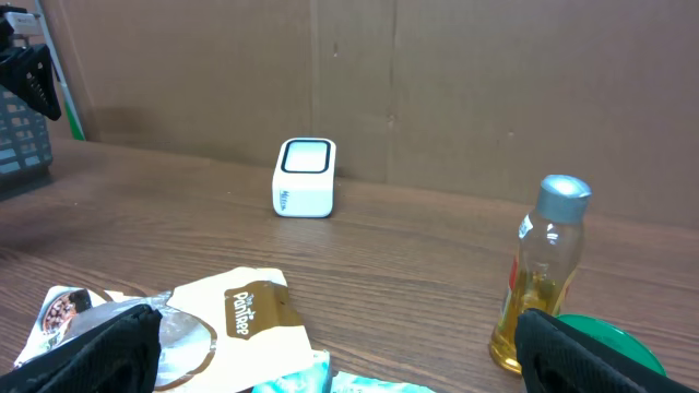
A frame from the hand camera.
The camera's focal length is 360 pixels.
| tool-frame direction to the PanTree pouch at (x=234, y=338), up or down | down |
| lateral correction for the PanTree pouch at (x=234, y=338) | left |
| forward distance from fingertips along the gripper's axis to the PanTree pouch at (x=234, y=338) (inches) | 5.6 |
